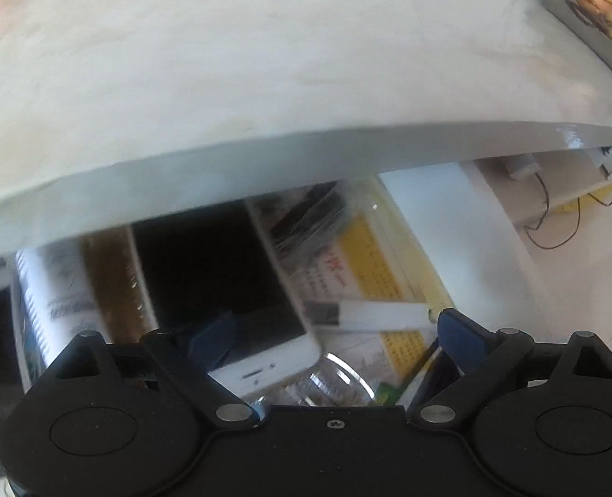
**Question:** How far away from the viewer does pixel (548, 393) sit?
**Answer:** 5.8 cm

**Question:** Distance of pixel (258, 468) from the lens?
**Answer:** 5.0 cm

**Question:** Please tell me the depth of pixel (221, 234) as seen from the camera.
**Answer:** 18.7 cm

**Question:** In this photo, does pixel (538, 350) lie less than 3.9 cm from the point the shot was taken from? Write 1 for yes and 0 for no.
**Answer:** 0

